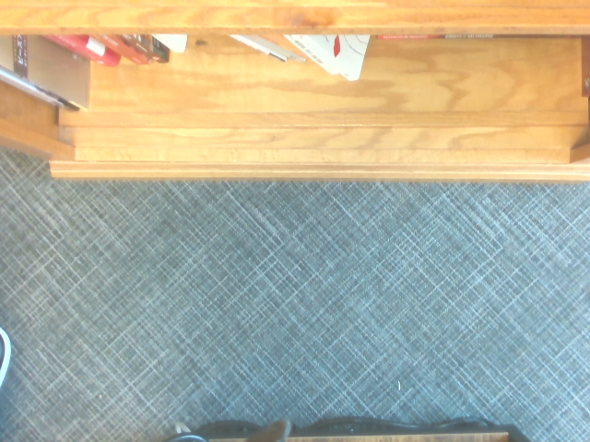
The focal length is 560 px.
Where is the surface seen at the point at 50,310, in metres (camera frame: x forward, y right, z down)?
(0.938, -0.409, 0.159)

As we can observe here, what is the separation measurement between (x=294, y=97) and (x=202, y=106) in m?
0.136

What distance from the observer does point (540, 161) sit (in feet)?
2.667

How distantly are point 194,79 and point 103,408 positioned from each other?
557 mm

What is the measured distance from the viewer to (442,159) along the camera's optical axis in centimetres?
81.8

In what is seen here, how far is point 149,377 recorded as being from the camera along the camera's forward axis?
3.058 feet

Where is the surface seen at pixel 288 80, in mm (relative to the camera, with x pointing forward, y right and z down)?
(820, -12, -198)

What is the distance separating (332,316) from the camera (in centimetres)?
92.7

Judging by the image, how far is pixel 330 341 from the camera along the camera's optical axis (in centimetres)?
92.7

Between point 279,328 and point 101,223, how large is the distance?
0.344m

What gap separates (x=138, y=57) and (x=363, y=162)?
0.355m

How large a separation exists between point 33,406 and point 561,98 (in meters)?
0.958

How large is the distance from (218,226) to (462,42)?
472mm

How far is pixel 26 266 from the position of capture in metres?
0.940

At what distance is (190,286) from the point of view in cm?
93.2

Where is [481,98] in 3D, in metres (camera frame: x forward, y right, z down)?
(0.814, 0.268, -0.170)

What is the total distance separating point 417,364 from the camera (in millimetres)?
924

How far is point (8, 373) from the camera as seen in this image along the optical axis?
934mm
